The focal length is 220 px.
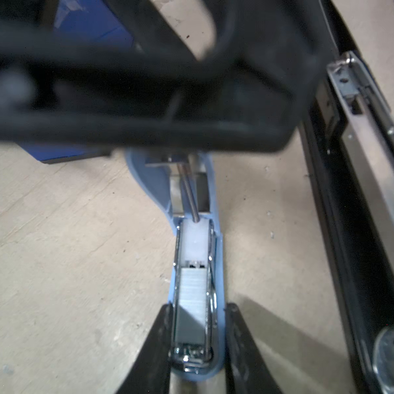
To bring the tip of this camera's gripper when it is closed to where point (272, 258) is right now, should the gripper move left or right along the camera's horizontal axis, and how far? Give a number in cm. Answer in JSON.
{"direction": "right", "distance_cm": 3.6}

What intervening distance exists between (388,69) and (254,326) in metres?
0.16

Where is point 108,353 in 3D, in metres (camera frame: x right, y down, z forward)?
(-0.042, 0.070, 0.107)

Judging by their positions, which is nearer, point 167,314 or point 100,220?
point 167,314

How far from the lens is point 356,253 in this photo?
0.09 metres

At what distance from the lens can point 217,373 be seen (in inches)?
3.64

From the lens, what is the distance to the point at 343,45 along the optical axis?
0.389 ft

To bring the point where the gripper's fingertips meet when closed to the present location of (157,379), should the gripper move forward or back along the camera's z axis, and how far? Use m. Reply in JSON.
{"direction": "back", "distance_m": 0.033}

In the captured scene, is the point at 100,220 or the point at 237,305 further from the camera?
the point at 100,220

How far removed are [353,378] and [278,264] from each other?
4.4cm

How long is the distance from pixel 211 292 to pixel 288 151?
0.08 metres

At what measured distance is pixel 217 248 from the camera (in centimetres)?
10.8

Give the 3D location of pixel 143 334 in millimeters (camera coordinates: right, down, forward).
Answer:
(-25, 61, 106)

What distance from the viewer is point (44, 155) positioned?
161 millimetres

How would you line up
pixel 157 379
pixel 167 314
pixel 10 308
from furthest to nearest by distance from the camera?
1. pixel 10 308
2. pixel 167 314
3. pixel 157 379

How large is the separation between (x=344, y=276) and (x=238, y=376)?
57 mm

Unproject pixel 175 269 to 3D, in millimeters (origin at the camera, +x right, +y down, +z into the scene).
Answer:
(-10, 31, 101)

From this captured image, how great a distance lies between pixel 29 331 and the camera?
0.398 ft

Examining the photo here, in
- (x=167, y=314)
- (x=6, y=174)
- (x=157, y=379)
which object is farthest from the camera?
(x=6, y=174)

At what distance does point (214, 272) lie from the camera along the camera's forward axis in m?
0.10

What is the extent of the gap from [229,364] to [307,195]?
0.08m

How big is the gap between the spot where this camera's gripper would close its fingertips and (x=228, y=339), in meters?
0.02

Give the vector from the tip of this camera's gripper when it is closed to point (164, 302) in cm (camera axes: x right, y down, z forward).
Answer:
(-1.6, -0.1, 1.5)

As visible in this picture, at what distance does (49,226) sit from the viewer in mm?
149

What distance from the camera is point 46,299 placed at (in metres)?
0.13

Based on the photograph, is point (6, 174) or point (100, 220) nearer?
point (100, 220)
